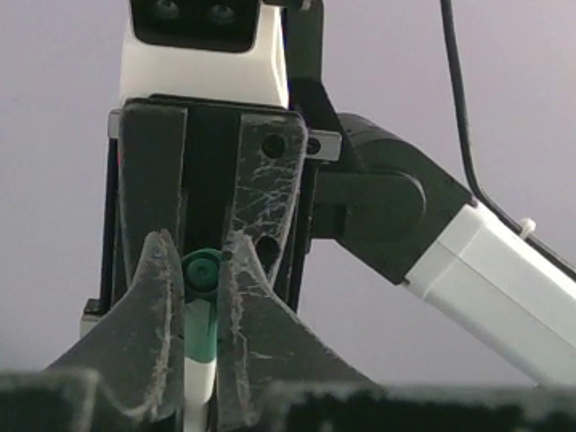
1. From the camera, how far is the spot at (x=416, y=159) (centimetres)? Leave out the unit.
32.6
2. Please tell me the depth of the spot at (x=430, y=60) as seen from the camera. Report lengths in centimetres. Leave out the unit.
73.7
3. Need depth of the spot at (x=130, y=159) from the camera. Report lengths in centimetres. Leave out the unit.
21.1
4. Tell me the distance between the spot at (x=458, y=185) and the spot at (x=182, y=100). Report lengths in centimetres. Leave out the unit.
15.9
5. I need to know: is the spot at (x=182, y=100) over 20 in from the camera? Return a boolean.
False
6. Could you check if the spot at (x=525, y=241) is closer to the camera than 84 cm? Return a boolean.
True
